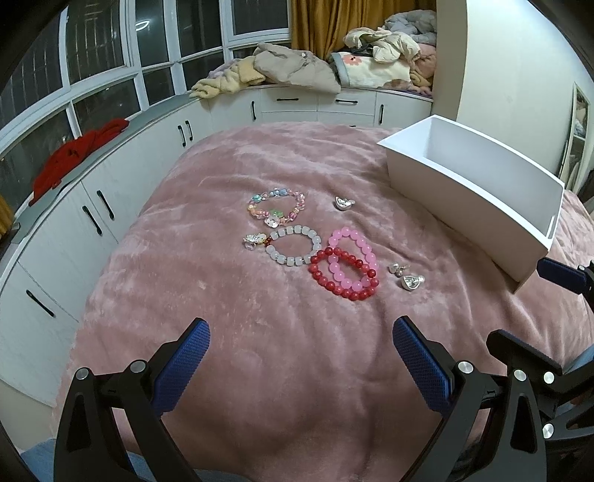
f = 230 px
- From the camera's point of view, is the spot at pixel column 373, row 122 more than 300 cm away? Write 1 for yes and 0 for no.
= 0
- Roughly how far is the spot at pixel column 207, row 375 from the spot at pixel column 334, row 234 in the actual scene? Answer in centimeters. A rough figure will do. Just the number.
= 21
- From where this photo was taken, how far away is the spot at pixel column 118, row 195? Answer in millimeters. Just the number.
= 655
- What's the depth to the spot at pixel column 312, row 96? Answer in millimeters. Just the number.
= 1117
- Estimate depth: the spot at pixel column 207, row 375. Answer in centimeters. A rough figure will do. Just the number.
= 18
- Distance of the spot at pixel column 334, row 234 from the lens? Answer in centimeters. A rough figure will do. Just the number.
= 28
